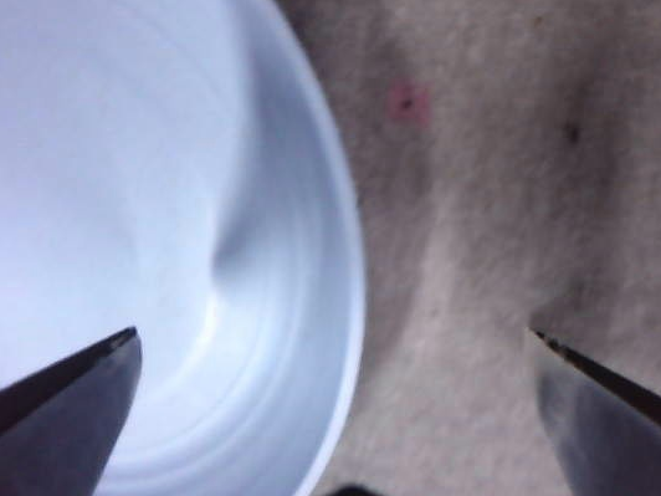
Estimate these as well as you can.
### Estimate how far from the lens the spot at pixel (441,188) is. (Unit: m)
0.138

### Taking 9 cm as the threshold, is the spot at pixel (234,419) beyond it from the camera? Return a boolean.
true

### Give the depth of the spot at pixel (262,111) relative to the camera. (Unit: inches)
5.7

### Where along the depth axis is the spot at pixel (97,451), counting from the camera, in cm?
11.1

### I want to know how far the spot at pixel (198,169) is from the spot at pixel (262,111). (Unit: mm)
25

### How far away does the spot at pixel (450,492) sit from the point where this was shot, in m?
0.160

